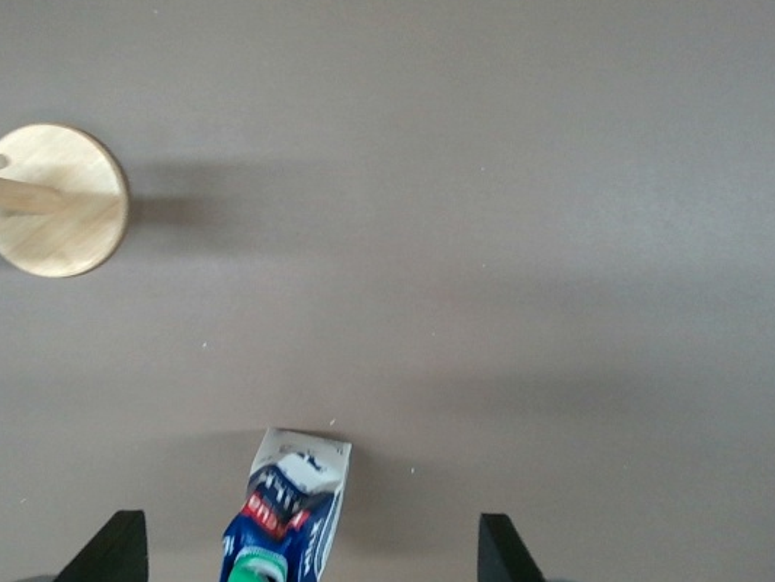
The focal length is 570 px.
Tell me if the carton at pixel <278, 549> is further right than the fingers. Return JSON. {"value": false}
The carton at pixel <278, 549> is how far from the camera (cm)? Return JSON. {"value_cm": 32.1}
How far is the carton at pixel <278, 549> from the tool's pointing line, up or down, in the wrist camera image (cm)? Return JSON. Count up as positive. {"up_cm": -7.4}
